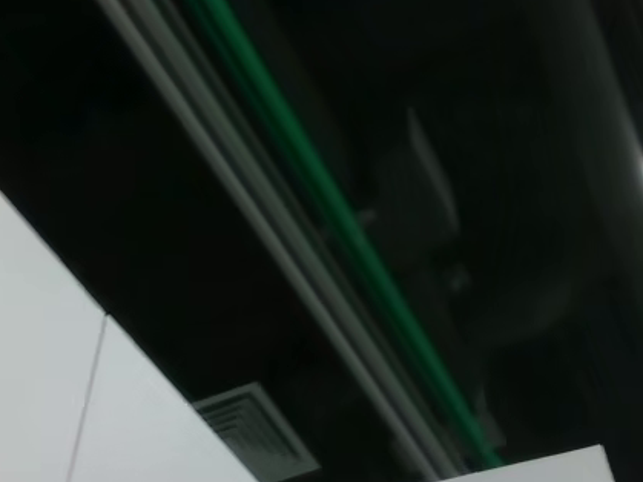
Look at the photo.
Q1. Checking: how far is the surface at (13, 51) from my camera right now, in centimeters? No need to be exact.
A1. 241 centimeters

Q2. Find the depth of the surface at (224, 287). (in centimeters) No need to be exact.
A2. 295 centimeters

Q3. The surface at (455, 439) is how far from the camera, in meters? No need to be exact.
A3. 3.33 meters

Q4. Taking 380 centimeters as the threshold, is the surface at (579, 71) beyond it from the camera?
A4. no

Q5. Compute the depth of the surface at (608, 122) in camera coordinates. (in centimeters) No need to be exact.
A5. 288 centimeters

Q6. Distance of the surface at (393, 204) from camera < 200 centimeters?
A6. no

